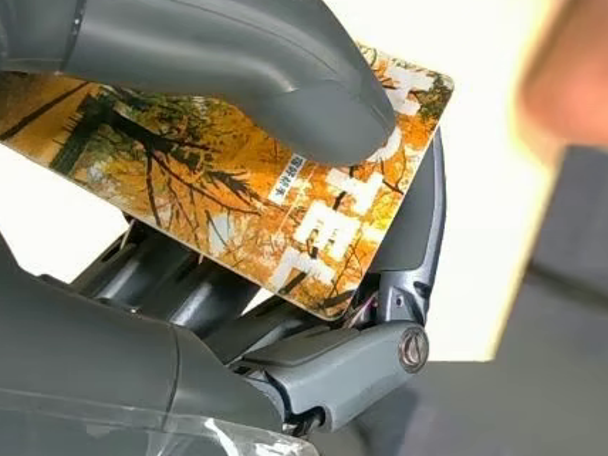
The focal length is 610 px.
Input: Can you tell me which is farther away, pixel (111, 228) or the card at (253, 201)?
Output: pixel (111, 228)
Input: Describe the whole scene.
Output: A dark grey robotic hand is gripping a card printed with autumn trees and large white lettering. Behind it is a bright white surface with a greyish area to the right, and a blurry skin-toned shape shows at the upper right.
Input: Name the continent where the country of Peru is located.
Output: Peru is located in South America.
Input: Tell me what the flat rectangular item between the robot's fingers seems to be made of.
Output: Plastic or laminated card
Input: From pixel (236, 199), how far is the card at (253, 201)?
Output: 4 mm
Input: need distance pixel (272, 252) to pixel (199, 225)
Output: 16 mm
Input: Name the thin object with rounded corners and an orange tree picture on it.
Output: A card, likely a hotel key card
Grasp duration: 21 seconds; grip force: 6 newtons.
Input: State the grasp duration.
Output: The grasp duration is 21 seconds.
